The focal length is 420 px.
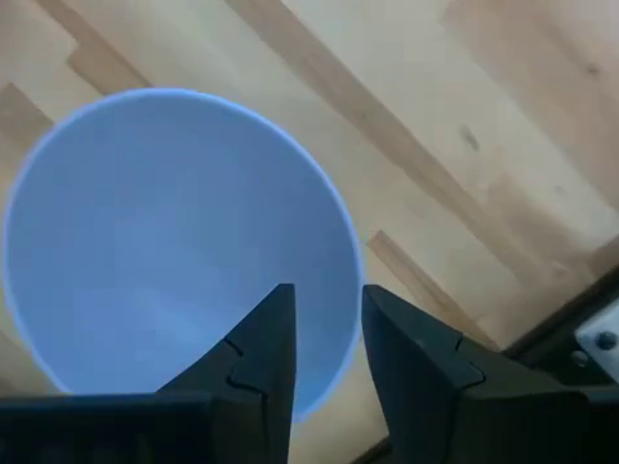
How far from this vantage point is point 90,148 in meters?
0.155

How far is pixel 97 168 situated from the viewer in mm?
162

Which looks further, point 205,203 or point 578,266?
point 578,266

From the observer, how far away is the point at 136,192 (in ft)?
0.574

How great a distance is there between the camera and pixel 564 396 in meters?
0.042

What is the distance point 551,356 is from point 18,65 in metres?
0.318

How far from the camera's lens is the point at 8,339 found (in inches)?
10.59

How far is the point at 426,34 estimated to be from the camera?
0.202 meters

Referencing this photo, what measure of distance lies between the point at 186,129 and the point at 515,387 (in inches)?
5.27

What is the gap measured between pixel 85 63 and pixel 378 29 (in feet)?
0.514

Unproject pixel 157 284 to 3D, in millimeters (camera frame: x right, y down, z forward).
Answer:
(-73, 25, 201)

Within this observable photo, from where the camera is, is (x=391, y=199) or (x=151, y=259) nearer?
(x=151, y=259)

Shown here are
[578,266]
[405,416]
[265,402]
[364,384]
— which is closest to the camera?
[265,402]

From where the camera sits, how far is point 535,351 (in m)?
0.208

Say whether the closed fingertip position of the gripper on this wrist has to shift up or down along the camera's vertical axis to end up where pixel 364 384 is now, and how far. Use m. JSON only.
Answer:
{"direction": "down", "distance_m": 0.070}

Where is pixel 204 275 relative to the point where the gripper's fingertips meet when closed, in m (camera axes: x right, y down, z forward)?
(-0.060, 0.003, 0.095)

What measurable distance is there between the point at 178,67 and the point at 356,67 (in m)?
0.093

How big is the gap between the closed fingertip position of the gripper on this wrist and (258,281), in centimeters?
9.8

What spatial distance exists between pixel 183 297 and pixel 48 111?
13.4 cm

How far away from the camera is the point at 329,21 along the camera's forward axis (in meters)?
0.206

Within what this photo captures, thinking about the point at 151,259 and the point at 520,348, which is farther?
the point at 520,348

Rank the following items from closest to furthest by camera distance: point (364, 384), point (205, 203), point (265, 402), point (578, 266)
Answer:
point (265, 402), point (205, 203), point (578, 266), point (364, 384)

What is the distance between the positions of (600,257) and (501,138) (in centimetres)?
7.9

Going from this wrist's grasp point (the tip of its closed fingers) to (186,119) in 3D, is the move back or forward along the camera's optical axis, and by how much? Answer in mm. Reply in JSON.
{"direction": "forward", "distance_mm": 40}

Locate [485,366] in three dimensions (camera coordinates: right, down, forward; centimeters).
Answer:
(2.8, 2.1, 6.7)

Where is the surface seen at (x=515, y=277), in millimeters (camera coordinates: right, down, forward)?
(107, 24, 219)

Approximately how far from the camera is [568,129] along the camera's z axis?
20.4 cm
